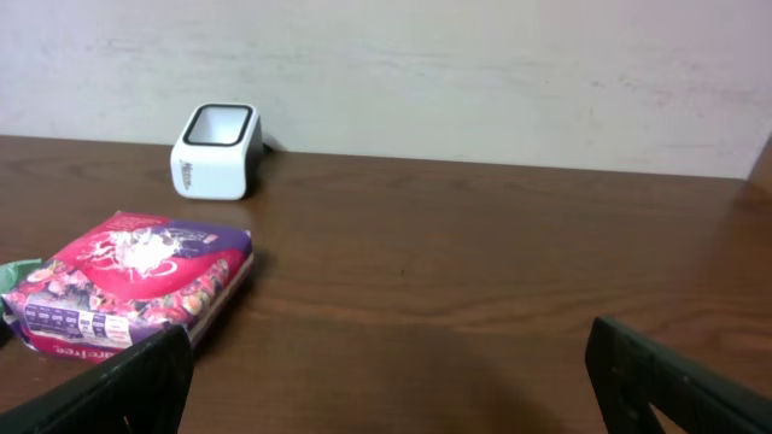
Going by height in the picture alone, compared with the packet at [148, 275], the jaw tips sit lower.
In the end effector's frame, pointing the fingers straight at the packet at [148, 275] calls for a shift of 167 millimeters left and 82 millimeters down.
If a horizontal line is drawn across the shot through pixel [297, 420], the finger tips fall above it.
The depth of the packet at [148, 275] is 276 millimeters.
